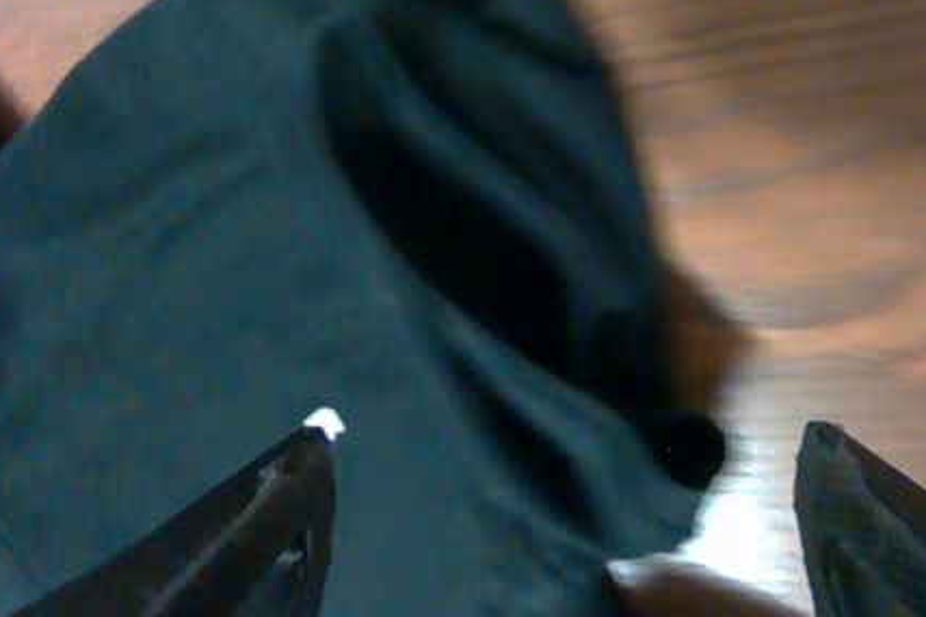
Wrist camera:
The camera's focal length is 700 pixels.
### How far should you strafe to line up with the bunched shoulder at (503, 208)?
left by 1.6 cm

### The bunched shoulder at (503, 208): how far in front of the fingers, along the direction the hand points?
10.2 cm

